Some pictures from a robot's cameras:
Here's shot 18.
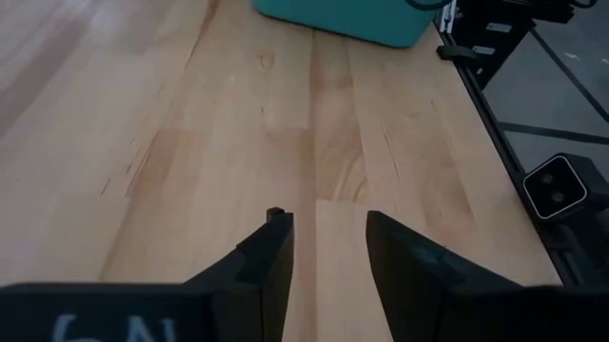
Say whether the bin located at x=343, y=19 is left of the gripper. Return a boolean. False
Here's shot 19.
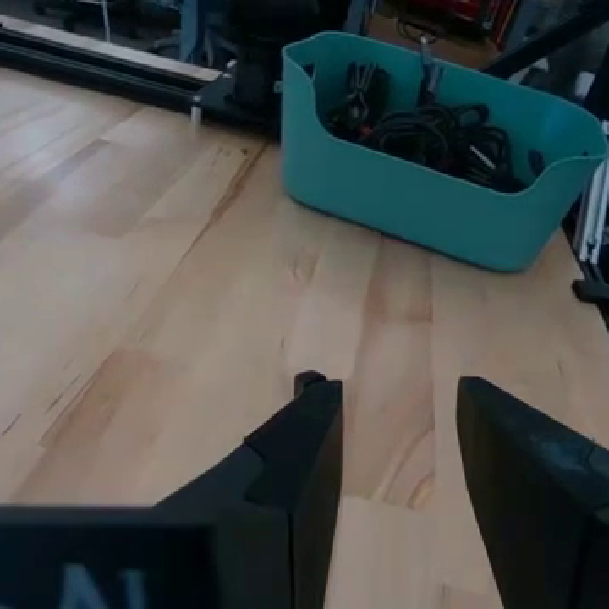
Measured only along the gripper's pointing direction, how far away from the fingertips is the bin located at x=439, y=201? Approx. 14.5 inches
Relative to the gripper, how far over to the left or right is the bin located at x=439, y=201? Right: 2.2 inches
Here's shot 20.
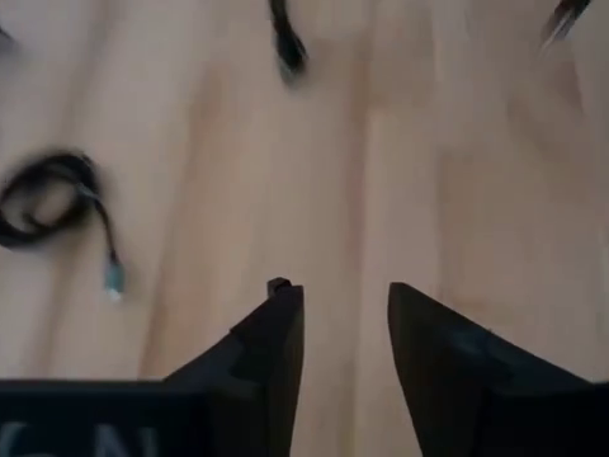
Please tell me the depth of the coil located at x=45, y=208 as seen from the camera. Approx. 13.2 inches
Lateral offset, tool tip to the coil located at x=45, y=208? Left: 9.1 inches
